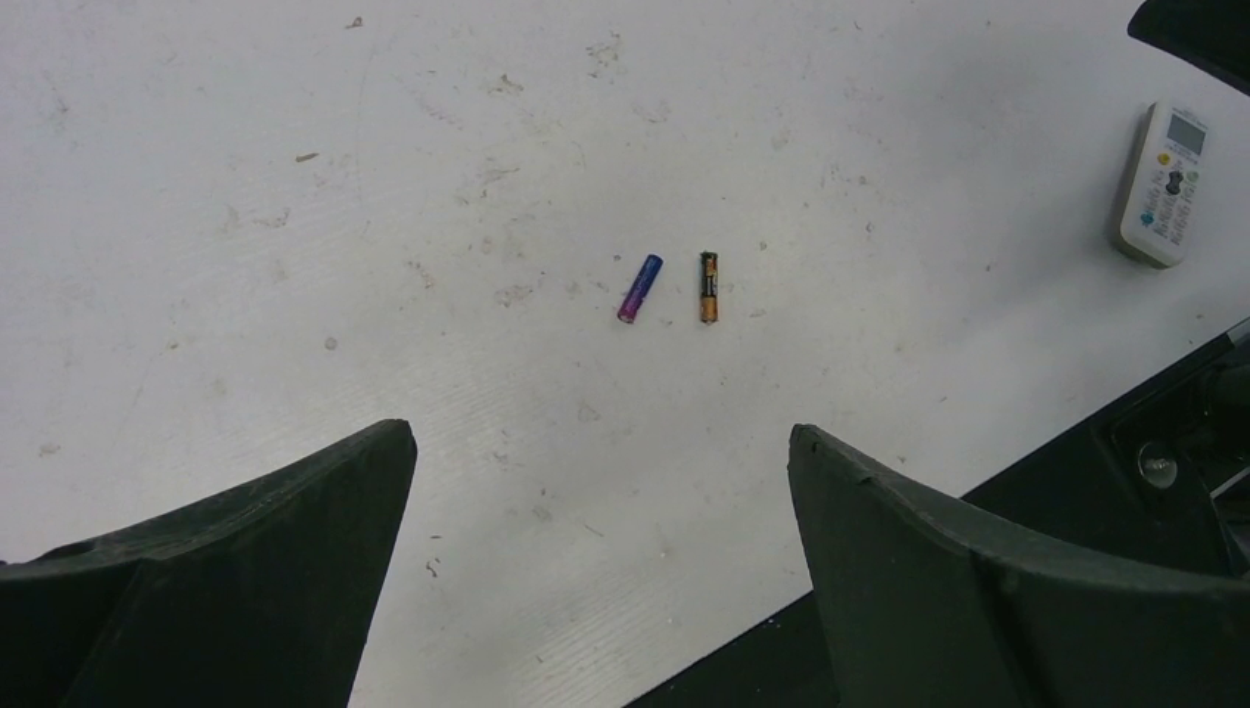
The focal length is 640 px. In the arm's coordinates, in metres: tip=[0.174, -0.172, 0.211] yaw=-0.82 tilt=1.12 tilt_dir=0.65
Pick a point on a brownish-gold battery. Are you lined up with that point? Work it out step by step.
Brownish-gold battery: at (709, 316)
Going straight down, the gripper lands at: (538, 476)
Gap right in the picture ≈ 0.096 m
Gap up in the picture ≈ 0.095 m
Picture right, in the arm's axes = (cos(yaw), sin(yaw)) = (cos(-0.82), sin(-0.82)) = (0.682, -0.731)
Picture up, in the arm's axes = (-sin(yaw), cos(yaw)) = (0.731, 0.682)
Move = gap right × picture right + gap up × picture up = 0.096 × (0.682, -0.731) + 0.095 × (0.731, 0.682) = (0.135, -0.005) m
Target = tip + move = (0.174, -0.172) + (0.135, -0.005) = (0.309, -0.177) m
Distance to move = √(0.135² + (-0.005)²) = 0.135 m
Lined up (within 0.02 m)? 0.135 ≥ 0.02, so no
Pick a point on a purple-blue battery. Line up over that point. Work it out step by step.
Purple-blue battery: at (640, 288)
Going straight down, the gripper lands at: (538, 476)
Gap right in the picture ≈ 0.054 m
Gap up in the picture ≈ 0.108 m
Picture right, in the arm's axes = (cos(yaw), sin(yaw)) = (cos(-0.82), sin(-0.82)) = (0.682, -0.731)
Picture up, in the arm's axes = (-sin(yaw), cos(yaw)) = (0.731, 0.682)
Move = gap right × picture right + gap up × picture up = 0.054 × (0.682, -0.731) + 0.108 × (0.731, 0.682) = (0.116, 0.034) m
Target = tip + move = (0.174, -0.172) + (0.116, 0.034) = (0.290, -0.138) m
Distance to move = √(0.116² + 0.034²) = 0.121 m
Lined up before moving (within 0.02 m)? 0.121 ≥ 0.02, so no
